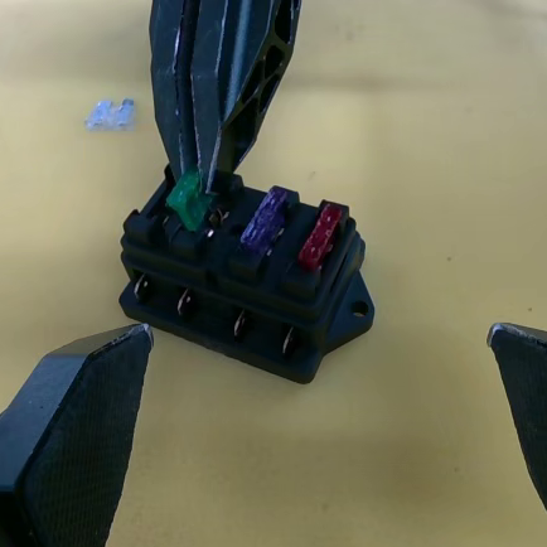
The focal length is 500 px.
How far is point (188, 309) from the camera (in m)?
0.146
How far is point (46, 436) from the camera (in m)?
0.061
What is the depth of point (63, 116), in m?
0.203
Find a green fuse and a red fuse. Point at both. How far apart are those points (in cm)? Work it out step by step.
Green fuse: pixel (187, 201), depth: about 12.7 cm
Red fuse: pixel (318, 245), depth: about 12.7 cm
Difference in the image plane: about 3.5 cm
Depth difference = 12.7 - 12.7 = 0.0 cm
Distance = sqrt(difference in the image plane^2 + depth difference^2) = sqrt(3.5^2 + 0.0^2) = 3.5 cm
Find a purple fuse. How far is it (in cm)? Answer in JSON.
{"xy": [267, 221], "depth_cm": 13.1}
